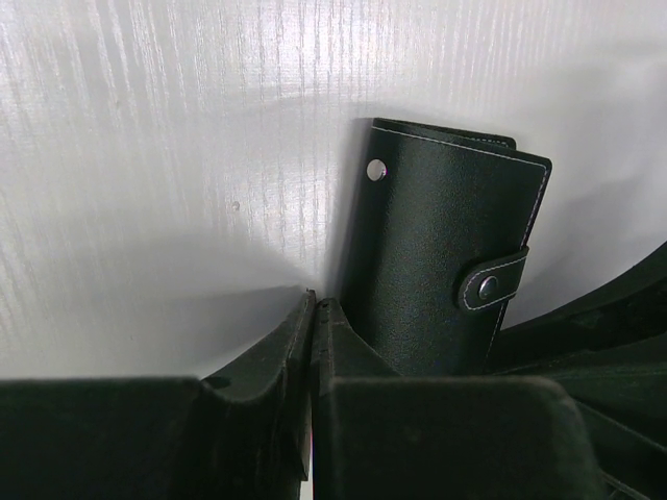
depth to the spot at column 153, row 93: 10.5 centimetres
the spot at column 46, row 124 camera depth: 9.7 centimetres
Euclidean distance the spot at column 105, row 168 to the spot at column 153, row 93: 2.3 centimetres
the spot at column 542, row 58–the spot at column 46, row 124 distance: 16.9 centimetres
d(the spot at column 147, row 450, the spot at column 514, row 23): 17.1 centimetres
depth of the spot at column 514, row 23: 14.6 centimetres
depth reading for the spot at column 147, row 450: 3.0 centimetres
